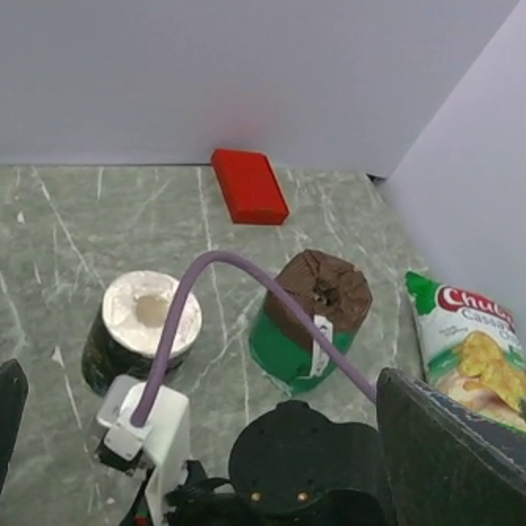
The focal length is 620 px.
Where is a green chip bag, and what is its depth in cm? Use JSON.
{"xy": [473, 356], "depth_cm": 74.9}
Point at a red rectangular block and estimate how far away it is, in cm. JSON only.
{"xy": [249, 186], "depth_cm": 89.1}
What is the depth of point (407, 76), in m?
0.911
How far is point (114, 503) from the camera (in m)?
0.577
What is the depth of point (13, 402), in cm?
14.5
